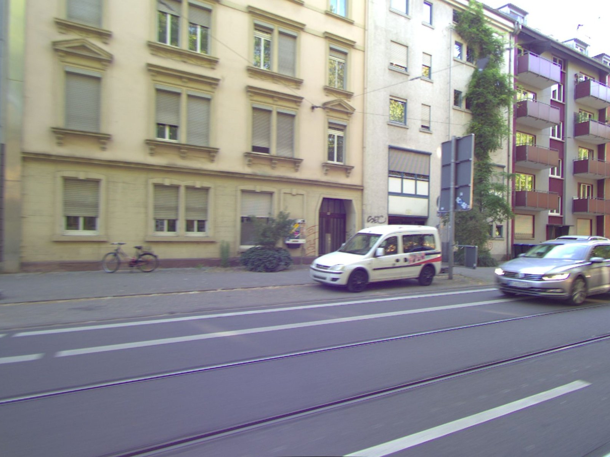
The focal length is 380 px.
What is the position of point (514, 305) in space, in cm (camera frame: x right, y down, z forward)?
(449, 159, 784)

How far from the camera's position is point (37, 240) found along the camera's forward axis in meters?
12.3

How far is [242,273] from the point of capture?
1224cm

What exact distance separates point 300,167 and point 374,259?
762 centimetres

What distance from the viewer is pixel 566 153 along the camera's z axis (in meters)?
27.8

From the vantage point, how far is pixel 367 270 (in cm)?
1019

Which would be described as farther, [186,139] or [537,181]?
[537,181]

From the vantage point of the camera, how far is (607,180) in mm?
28735

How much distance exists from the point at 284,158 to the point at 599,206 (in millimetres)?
26495

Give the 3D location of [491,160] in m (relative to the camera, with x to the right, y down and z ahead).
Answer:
(10.98, -3.86, 21.65)

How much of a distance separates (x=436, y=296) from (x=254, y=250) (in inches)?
270

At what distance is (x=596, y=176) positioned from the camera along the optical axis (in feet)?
96.0

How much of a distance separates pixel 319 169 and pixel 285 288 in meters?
8.33

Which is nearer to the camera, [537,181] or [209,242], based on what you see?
[209,242]

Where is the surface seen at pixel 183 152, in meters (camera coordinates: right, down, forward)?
(-4.54, -2.76, 14.36)

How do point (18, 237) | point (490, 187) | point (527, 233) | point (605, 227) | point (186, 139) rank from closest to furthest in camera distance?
point (18, 237)
point (186, 139)
point (490, 187)
point (527, 233)
point (605, 227)

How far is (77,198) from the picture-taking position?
12983mm

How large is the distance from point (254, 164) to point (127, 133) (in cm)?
475

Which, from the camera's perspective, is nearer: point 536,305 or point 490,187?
point 536,305

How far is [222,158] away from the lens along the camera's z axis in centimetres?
1509

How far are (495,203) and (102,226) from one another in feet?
62.1

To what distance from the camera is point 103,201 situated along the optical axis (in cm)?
1317

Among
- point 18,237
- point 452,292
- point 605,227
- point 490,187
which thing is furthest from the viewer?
point 605,227
